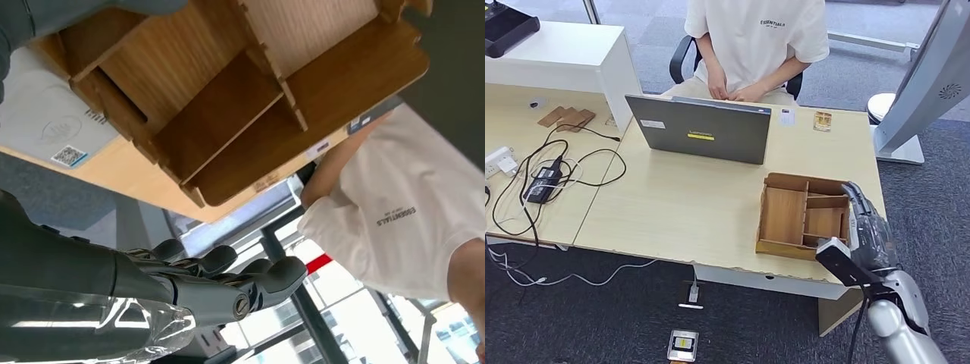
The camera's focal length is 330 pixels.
From where this photo was taken, how far away is the QR label at pixel (69, 156)? Roughly is fine. Tell me briefly.
Answer:
Close to 28 cm.
Find the depth of the tray at pixel (215, 129). Roughly is fine. Tell me briefly.
Answer:
Roughly 24 cm.
Estimate the extra distance from the camera to the surface at (338, 69) compared with the surface at (138, 70). Roughly is fine. Tell me briefly.
Answer:
Estimated 4 cm.
